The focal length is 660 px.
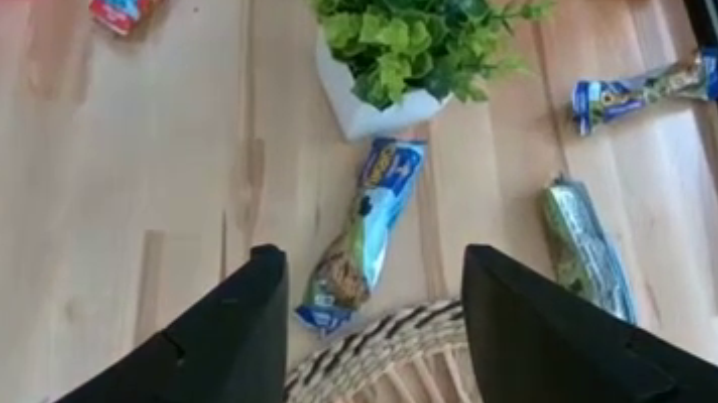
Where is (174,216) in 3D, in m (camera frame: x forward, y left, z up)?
(0.375, 0.107, -0.008)

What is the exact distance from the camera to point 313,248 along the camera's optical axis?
38.7 centimetres

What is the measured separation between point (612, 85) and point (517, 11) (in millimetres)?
164

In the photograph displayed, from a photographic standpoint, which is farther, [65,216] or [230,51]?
[230,51]

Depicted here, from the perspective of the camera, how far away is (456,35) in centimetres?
32.6

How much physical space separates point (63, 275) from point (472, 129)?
10.58 inches

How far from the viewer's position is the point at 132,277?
1.174 ft

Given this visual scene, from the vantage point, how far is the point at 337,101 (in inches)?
15.91

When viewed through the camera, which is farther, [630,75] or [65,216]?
[630,75]

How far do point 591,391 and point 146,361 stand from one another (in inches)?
1.80

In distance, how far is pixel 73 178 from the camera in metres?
0.371

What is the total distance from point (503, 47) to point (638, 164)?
0.578 feet

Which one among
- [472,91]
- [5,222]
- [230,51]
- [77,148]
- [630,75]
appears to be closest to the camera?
[472,91]

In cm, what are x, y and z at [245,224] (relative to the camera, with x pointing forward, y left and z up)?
(38.4, 6.7, -1.3)

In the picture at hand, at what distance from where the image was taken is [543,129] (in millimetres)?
456

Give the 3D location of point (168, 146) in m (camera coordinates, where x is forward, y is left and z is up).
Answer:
(0.392, 0.116, 0.034)

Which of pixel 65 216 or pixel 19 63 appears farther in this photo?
pixel 19 63

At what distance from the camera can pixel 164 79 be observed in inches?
16.06

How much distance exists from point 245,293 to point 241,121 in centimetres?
33.2

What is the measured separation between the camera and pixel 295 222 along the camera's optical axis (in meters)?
0.391

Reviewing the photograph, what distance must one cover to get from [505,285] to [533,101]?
39.7cm

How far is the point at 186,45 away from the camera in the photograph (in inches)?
16.59

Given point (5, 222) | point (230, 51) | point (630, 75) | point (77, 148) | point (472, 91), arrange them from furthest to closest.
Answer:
point (630, 75)
point (230, 51)
point (77, 148)
point (5, 222)
point (472, 91)
